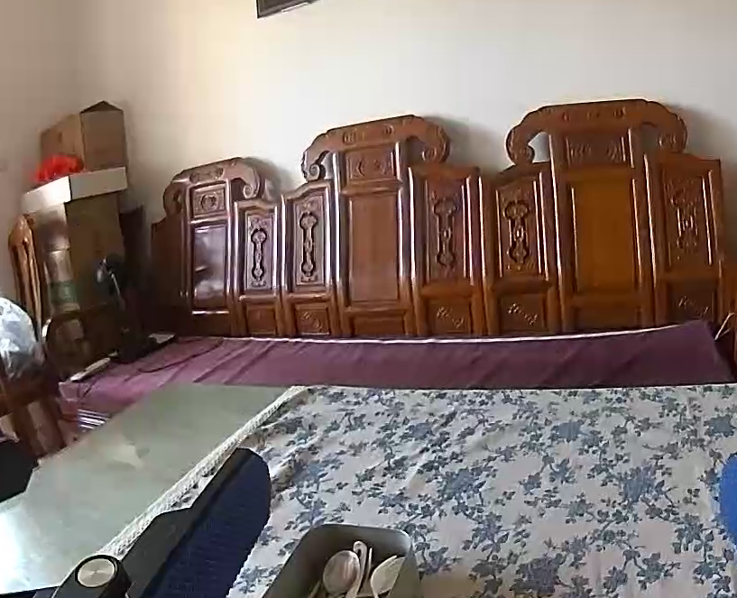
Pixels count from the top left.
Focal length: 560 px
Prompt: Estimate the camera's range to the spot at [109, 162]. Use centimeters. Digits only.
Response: 221.4

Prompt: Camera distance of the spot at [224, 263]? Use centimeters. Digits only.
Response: 205.8

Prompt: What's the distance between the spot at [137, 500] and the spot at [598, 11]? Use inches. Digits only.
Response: 64.4

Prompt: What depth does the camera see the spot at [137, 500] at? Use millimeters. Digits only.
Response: 780

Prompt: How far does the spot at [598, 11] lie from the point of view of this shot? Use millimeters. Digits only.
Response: 1360

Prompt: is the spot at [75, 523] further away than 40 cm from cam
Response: Yes.

